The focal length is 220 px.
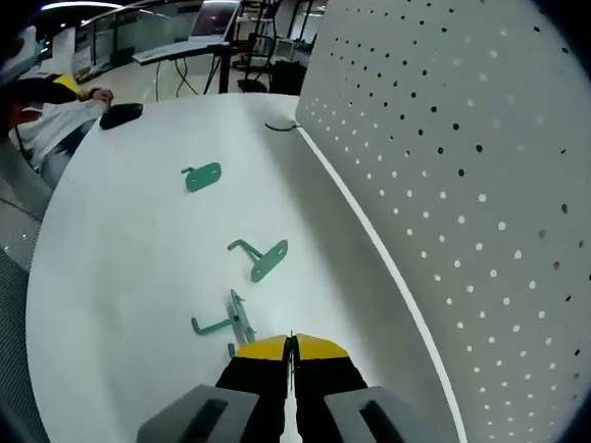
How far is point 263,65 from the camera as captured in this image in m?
3.520

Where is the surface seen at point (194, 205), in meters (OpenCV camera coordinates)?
(-0.105, -0.018, 0.207)

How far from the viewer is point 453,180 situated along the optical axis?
0.134 meters

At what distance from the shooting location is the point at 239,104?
39.4 centimetres

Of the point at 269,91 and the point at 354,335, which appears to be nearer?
the point at 354,335

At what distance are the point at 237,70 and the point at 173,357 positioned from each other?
457.4 centimetres

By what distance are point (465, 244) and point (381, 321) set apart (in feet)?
0.336

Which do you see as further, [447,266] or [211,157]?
[211,157]

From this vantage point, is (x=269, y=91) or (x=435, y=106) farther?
(x=269, y=91)

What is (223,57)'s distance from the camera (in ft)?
1.799

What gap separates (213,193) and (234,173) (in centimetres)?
4.2

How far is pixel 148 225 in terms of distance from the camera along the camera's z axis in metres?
0.179

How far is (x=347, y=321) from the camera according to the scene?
168 mm

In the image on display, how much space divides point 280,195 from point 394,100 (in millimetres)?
162

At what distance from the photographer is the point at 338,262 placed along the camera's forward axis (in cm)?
20.4

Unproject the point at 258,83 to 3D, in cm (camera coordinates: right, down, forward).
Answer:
(-54.1, -212.0, 276.9)

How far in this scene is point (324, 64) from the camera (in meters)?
0.253

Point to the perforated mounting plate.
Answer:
(472,165)

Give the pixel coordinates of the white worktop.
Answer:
(125, 269)
